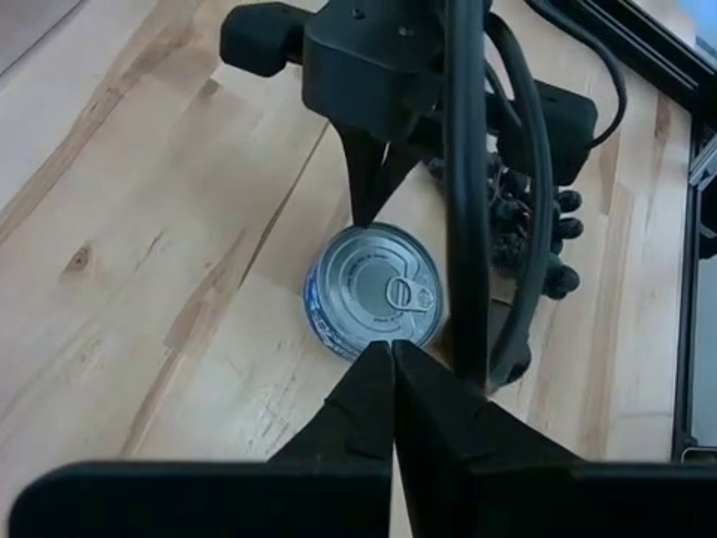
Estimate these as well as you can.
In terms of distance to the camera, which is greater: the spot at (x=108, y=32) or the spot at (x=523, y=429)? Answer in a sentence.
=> That's the spot at (x=108, y=32).
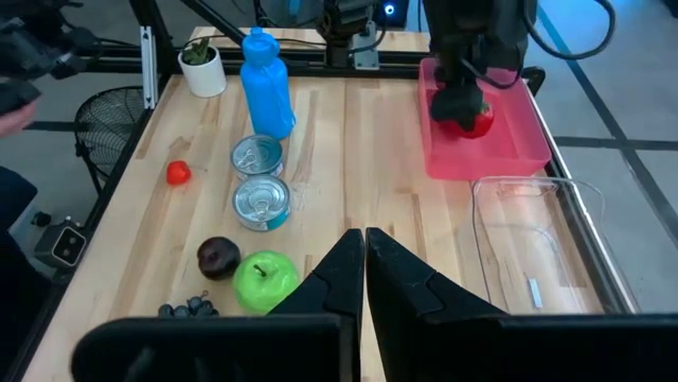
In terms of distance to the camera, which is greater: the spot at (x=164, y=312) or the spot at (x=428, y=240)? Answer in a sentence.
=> That's the spot at (x=428, y=240).
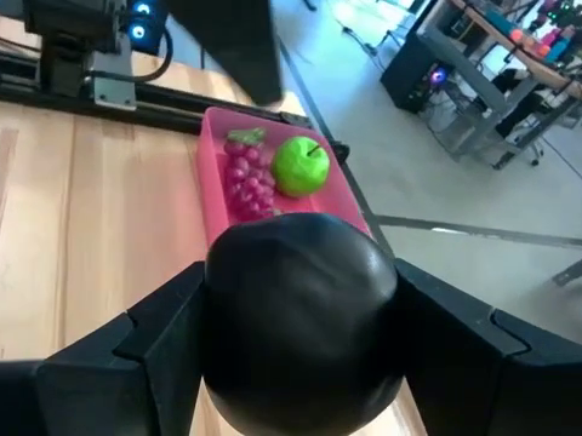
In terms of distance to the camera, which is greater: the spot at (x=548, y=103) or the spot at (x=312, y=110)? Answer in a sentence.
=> That's the spot at (x=548, y=103).
